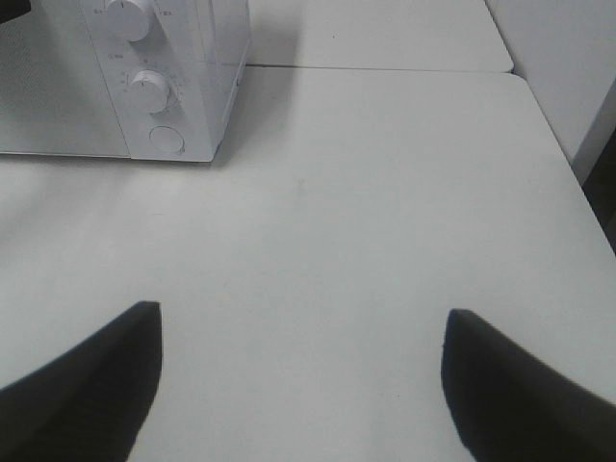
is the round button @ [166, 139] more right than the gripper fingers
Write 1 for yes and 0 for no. 0
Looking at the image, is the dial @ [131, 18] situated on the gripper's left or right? left
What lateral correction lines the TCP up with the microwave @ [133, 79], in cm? 15.8 cm left
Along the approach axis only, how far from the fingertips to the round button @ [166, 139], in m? 0.408 m
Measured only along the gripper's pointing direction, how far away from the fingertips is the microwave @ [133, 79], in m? 0.378 m
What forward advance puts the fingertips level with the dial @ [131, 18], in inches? 13.3 in
